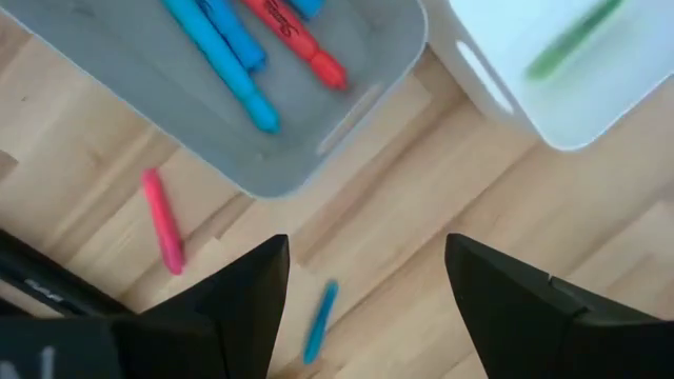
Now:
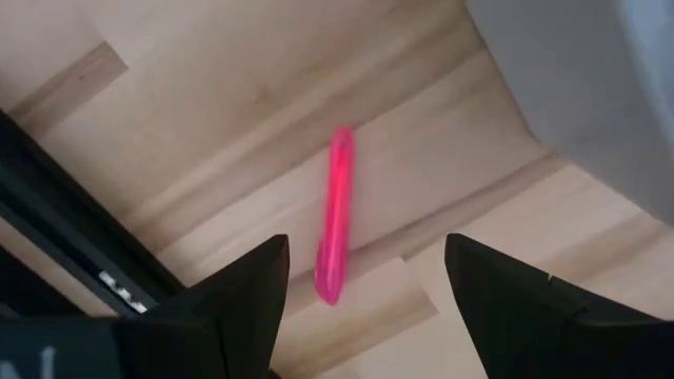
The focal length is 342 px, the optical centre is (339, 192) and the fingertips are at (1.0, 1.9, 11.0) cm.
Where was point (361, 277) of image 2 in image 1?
[196, 255]
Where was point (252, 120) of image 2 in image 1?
[97, 175]
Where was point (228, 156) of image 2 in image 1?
[92, 196]
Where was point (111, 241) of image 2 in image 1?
[32, 261]
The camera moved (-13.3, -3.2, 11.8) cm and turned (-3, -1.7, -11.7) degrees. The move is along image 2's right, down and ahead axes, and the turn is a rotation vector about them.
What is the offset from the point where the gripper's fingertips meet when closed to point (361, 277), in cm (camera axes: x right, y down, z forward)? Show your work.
In image 1: (196, 255)
Lens distortion: small
Corrected for the turn = (196, 255) rotated by (3, 1.7, 11.7) degrees = (201, 207)
Shift in x = 201 − 361 = -160 px
Pixels from centre = 201 − 339 = -138 px
Depth = (focal length × move right − pixels from centre × move ahead) / shift = (342 × (-13.3) − (-138) × 11.8) / (-160) = (-4548.6 − (-1628.4)) / (-160) = -2920.2 / (-160) = 18.3 cm
Right of the camera = (x − centre x) × depth / focal length = (361 − 339) × 18.3 / 342 = 1.2 cm
Down from the camera = (y − centre y) × depth / focal length = (277 − 192) × 18.3 / 342 = 4.5 cm
From the fingertips = (right, down, depth) − fingertips = (1.2, 4.5, 18.3) − (1.0, 1.9, 11.0) = (0.2, 2.6, 7.3) cm
Between the fingers? no
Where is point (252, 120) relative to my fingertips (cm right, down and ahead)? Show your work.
In image 1: (97, 175)
Lens distortion: small
Corrected for the turn = (97, 175) rotated by (3, 1.7, 11.7) degrees = (120, 110)
Shift in x = 120 − 252 = -132 px
Pixels from centre = 120 − 339 = -219 px
Depth = (focal length × move right − pixels from centre × move ahead) / shift = (342 × (-13.3) − (-219) × 11.8) / (-132) = (-4548.6 − (-2584.2)) / (-132) = -1964.4 / (-132) = 14.9 cm
Right of the camera = (x − centre x) × depth / focal length = (252 − 339) × 14.9 / 342 = -3.8 cm
Down from the camera = (y − centre y) × depth / focal length = (120 − 192) × 14.9 / 342 = -3.1 cm
From the fingertips = (right, down, depth) − fingertips = (-3.8, -3.1, 14.9) − (1.0, 1.9, 11.0) = (-4.8, -5.0, 3.9) cm
Between the fingers? no
